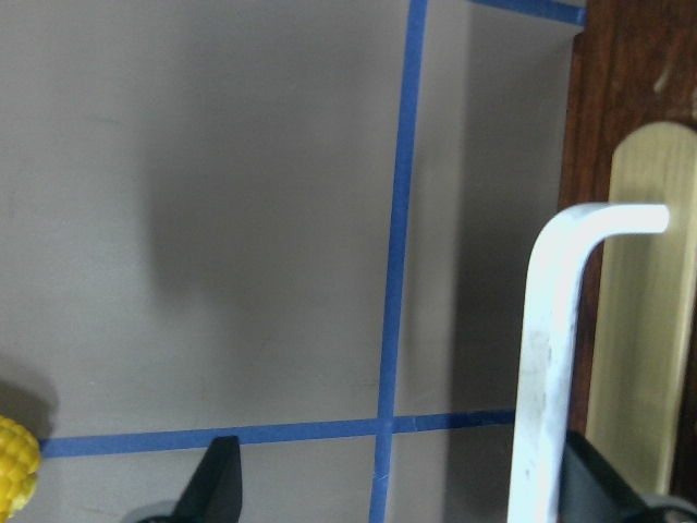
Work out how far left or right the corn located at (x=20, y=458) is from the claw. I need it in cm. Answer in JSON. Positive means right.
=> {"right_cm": -14.8}
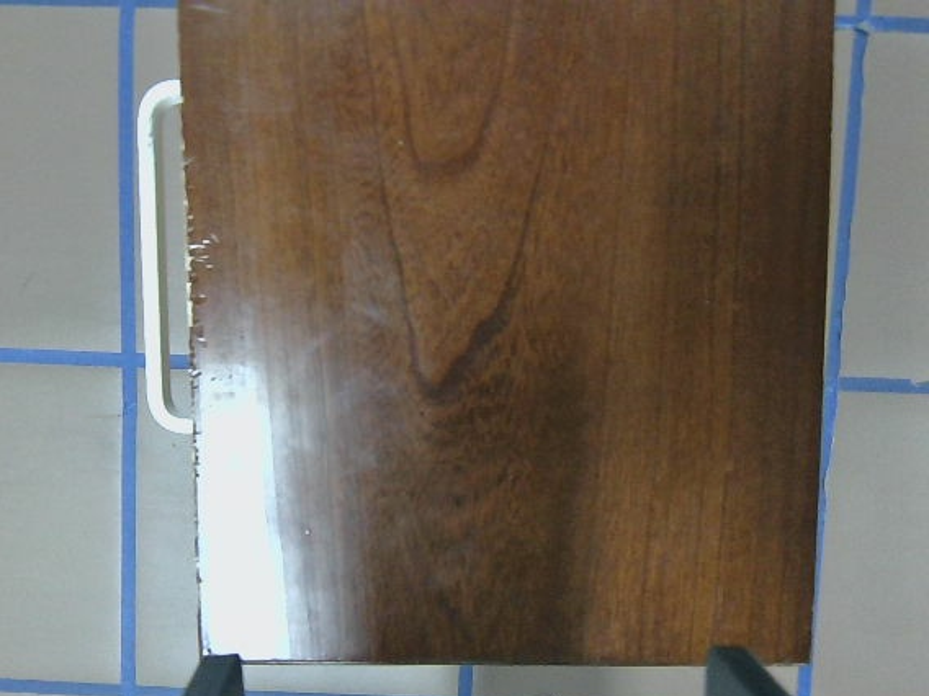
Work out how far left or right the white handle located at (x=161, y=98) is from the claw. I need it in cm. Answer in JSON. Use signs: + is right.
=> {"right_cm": -13.1}
